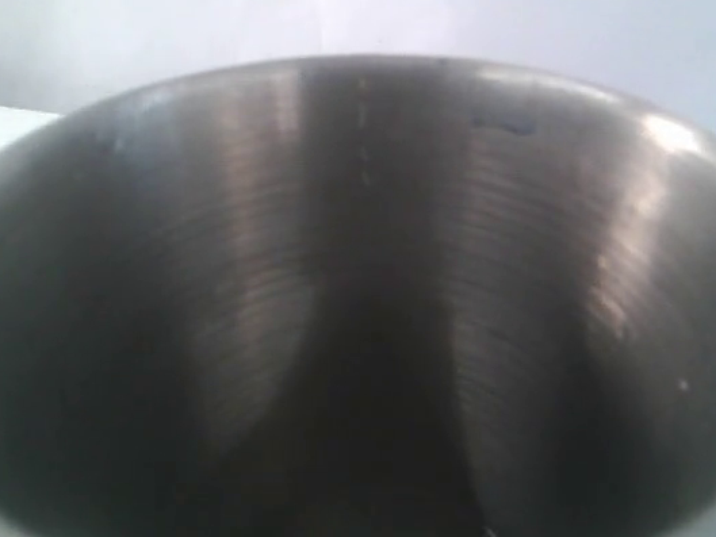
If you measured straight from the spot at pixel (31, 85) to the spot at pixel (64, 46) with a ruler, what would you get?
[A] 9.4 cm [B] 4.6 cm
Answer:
B
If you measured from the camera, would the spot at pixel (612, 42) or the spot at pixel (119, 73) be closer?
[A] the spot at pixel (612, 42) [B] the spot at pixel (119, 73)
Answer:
A
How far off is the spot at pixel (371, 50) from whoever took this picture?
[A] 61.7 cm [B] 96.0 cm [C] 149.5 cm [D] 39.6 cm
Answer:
D
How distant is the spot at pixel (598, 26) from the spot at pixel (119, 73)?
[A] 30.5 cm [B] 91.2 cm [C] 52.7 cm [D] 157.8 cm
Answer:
A
